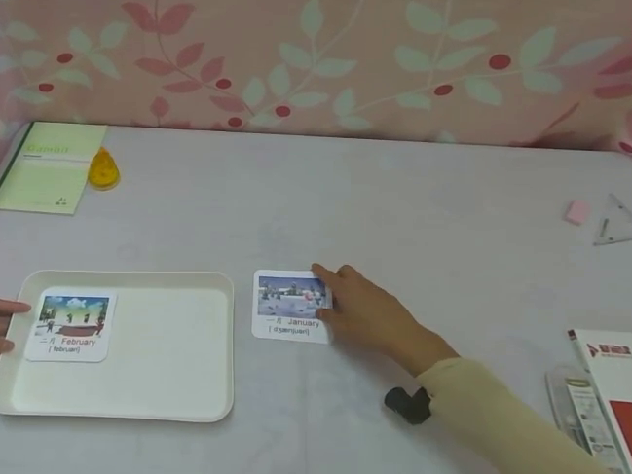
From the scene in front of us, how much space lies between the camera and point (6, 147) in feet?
2.219

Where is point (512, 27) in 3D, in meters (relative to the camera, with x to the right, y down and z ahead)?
(0.238, -0.289, 0.613)

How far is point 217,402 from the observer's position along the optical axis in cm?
51.6

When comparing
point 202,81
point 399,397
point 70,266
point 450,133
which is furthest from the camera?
point 450,133

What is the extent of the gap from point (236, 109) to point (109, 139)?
0.735 ft

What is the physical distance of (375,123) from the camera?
2.514 ft

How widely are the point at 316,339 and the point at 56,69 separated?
57.5 centimetres

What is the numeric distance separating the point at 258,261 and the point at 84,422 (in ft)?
0.971

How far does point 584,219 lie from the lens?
28.96 inches

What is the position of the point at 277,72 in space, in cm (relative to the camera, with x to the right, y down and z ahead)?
(-5.3, -26.9, 66.1)

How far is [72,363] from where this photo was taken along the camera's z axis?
1.691 ft

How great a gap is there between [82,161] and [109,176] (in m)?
0.059

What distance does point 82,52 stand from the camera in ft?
1.934

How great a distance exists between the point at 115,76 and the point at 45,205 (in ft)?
0.812

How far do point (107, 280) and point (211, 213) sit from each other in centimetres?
18.1

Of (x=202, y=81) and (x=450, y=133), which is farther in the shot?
(x=450, y=133)

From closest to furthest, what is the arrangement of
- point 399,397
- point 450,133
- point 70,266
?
1. point 399,397
2. point 70,266
3. point 450,133

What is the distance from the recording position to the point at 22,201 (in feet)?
2.024

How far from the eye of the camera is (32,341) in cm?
52.0

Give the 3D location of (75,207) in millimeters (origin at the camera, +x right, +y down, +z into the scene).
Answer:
(-358, -44, 626)

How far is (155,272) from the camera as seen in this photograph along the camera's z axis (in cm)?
58.7

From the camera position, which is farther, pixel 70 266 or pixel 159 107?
pixel 159 107

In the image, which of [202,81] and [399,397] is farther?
[202,81]
